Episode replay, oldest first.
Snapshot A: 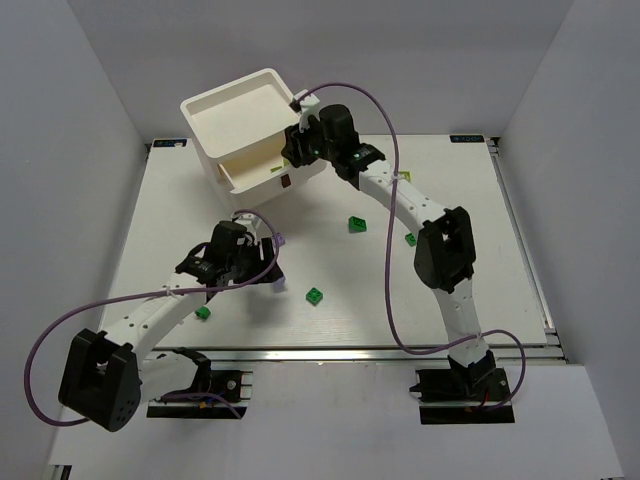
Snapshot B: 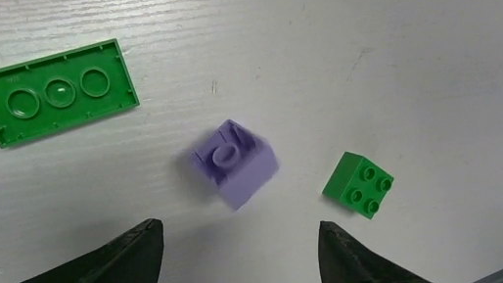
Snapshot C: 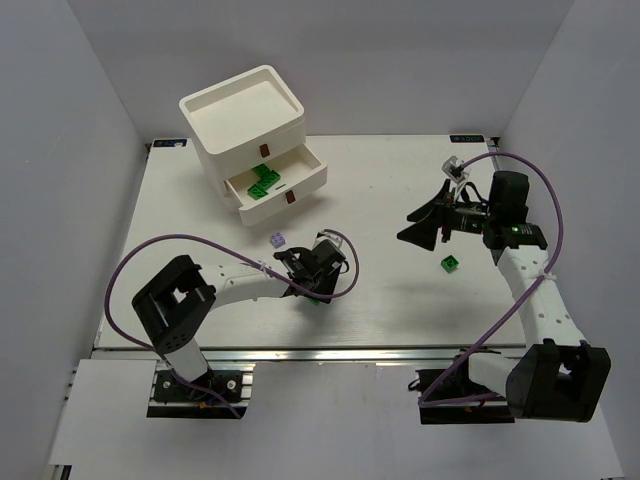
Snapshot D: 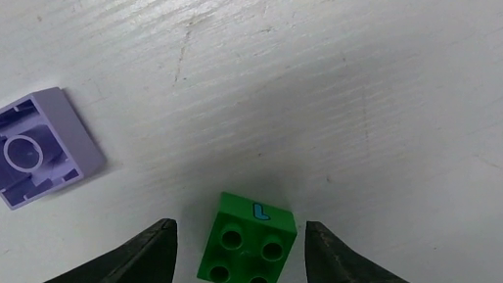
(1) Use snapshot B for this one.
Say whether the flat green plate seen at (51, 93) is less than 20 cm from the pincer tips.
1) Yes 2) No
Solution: 1)
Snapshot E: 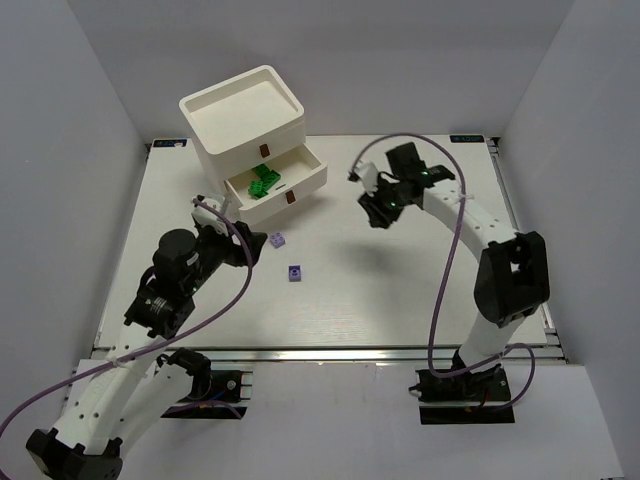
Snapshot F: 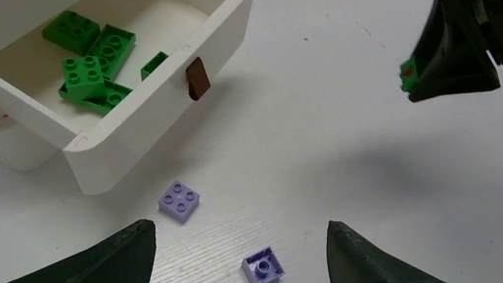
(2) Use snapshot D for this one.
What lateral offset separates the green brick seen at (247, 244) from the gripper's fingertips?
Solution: 0.3 cm to the right.
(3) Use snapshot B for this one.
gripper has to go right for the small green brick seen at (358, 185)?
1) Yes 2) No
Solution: 1)
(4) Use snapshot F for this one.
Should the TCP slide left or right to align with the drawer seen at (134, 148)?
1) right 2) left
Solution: 2)
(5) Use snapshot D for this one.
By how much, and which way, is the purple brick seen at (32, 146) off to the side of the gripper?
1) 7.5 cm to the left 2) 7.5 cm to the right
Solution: 1)
